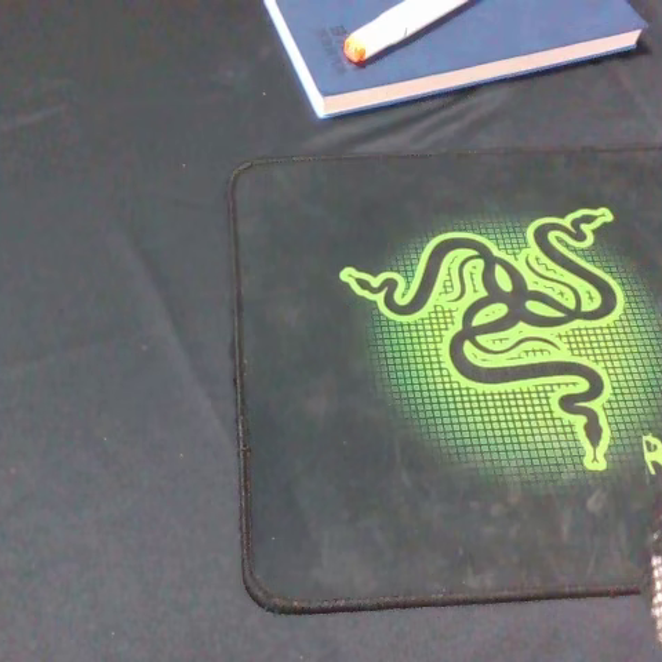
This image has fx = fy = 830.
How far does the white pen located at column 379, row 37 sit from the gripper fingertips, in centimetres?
41.7 centimetres away.
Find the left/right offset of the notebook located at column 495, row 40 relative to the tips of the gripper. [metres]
From here, 0.137 metres to the right.
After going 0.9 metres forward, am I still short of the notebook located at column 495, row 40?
No
